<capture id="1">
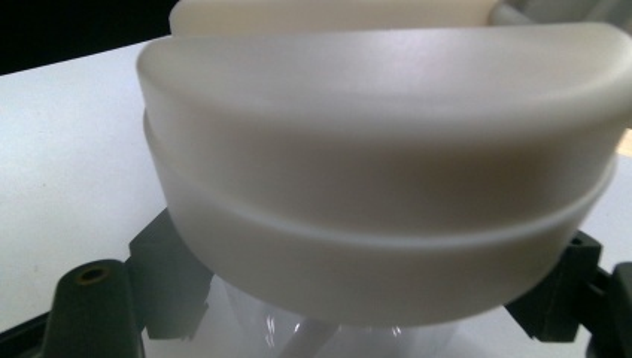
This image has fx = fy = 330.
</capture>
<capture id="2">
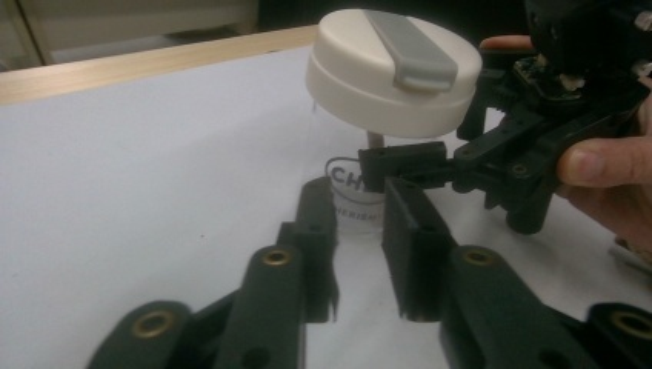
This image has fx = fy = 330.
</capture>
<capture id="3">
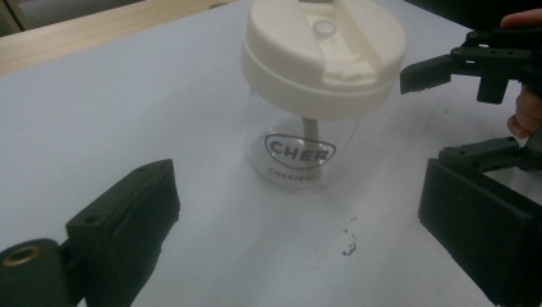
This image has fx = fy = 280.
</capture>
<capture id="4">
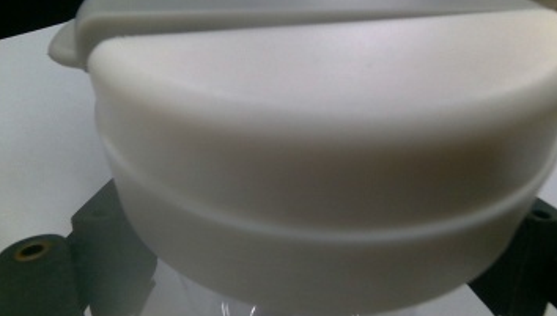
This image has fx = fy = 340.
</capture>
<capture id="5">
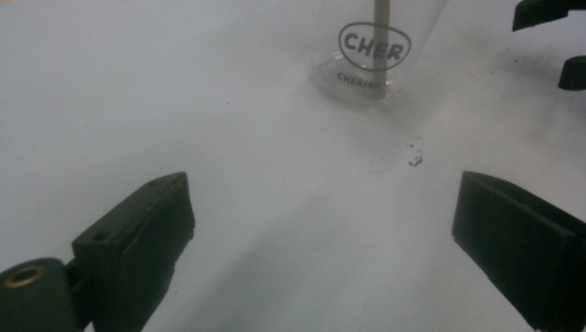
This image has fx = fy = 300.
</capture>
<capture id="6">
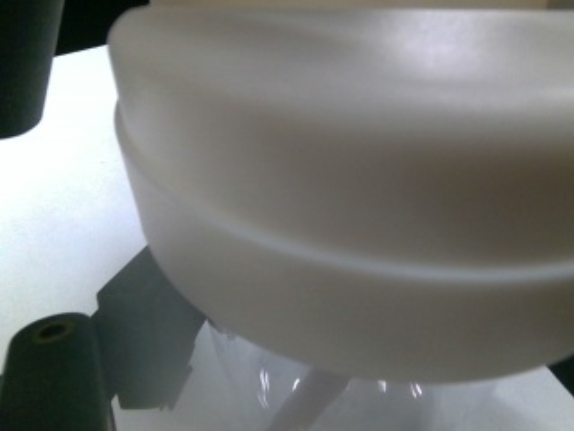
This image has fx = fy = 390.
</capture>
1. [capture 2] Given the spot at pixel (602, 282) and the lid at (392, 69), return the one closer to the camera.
the lid at (392, 69)
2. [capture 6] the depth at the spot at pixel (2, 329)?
14.9cm
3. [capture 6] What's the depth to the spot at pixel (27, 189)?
21.5cm
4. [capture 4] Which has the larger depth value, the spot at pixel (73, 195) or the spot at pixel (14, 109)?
the spot at pixel (14, 109)
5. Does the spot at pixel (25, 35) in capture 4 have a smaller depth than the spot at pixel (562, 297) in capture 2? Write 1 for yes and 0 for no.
0
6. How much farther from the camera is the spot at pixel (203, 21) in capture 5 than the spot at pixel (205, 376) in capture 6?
13.9cm
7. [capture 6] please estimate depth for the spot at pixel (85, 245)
18.1cm
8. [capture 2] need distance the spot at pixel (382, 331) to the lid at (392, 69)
12.6cm
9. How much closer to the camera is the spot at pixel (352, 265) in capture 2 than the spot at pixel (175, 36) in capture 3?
11.2cm
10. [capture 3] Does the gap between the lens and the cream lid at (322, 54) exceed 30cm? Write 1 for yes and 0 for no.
0
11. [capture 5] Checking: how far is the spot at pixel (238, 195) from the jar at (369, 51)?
11.3cm
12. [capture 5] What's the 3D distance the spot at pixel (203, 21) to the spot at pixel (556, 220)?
27.5cm
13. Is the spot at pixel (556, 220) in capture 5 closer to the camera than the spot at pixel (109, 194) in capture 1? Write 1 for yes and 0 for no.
1
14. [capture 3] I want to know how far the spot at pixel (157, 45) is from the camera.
29.4cm
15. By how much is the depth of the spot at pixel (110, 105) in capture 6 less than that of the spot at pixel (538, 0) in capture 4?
78.4cm
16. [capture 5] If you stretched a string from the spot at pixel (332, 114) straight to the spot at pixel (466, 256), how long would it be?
11.9cm
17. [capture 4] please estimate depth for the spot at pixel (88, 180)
18.3cm
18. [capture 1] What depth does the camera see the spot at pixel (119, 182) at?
19.3cm
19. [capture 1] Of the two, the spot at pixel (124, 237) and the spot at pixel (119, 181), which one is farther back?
the spot at pixel (119, 181)
